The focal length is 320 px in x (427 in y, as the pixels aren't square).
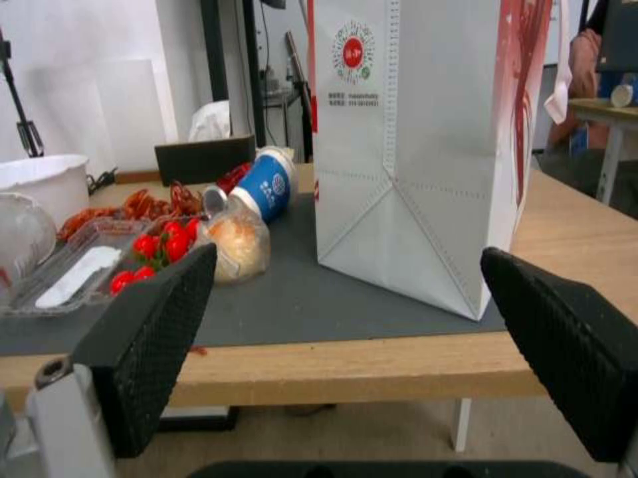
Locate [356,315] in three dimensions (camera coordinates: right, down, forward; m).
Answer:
(0.036, 0.052, 0.306)

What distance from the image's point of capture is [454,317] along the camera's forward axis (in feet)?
0.946

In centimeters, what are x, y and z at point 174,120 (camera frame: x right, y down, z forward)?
(-37.0, -23.6, 82.3)

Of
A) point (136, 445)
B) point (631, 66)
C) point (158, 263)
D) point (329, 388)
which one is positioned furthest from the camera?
point (631, 66)

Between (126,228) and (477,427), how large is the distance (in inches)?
43.41

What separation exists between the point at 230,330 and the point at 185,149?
1.761 ft

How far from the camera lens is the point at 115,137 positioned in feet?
2.692

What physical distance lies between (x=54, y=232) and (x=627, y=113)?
152.5cm

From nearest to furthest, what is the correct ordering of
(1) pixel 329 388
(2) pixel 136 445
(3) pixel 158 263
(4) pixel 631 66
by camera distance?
(2) pixel 136 445, (1) pixel 329 388, (3) pixel 158 263, (4) pixel 631 66

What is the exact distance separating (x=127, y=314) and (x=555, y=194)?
1.933 ft

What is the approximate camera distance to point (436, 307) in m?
0.302

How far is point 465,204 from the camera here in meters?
0.269

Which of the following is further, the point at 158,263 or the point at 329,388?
the point at 158,263

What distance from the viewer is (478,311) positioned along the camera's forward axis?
0.916ft

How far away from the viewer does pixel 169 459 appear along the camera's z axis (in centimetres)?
106.1

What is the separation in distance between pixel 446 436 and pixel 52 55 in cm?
138.6

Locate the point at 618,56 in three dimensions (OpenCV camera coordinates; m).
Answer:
(0.964, -0.452, 1.024)

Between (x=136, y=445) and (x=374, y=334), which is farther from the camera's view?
(x=374, y=334)

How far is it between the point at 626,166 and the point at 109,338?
1.521 metres

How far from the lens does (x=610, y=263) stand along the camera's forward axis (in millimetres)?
325

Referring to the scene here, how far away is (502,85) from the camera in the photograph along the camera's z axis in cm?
23.1

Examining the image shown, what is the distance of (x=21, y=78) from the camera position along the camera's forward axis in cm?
80.8

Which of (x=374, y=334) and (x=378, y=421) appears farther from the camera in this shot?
(x=378, y=421)
